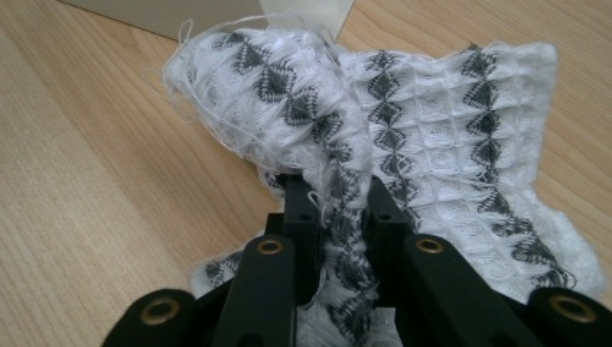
I'd like the distance from the camera to the point at (461, 178). In inches, please.
Approximately 3.7 in

Under 2 in from the camera, the point at (609, 214)? Reply YES or NO.
NO

Between the point at (400, 126) and the point at (287, 223), which is further from where the shot was taken?
The point at (400, 126)

Along the viewing direction, how far away is the point at (214, 181), in inches?
Approximately 4.6 in

Please tell me the depth of the point at (84, 64) as seen from the camera. In inches, please.
Approximately 5.3 in

I'm checking: the point at (246, 97) further than 1.7 in from the camera? Reply YES or NO.
YES

